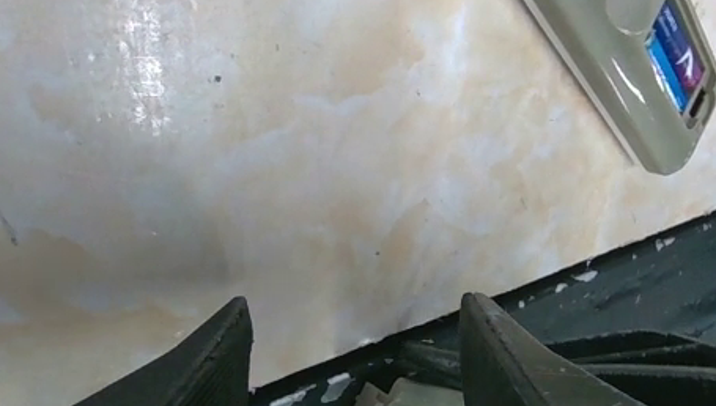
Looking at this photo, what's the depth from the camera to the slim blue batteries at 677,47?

22.6 centimetres

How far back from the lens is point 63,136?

12.5 centimetres

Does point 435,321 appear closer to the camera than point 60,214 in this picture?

no

